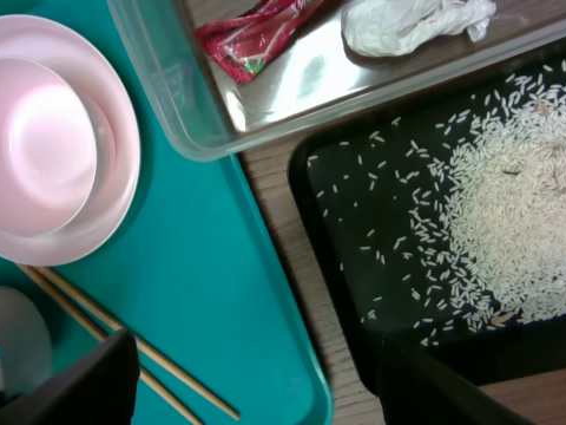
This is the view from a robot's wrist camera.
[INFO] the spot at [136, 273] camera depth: 12.0in
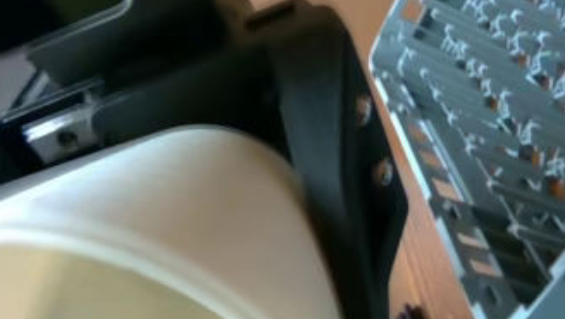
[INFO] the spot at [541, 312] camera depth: 12.6in
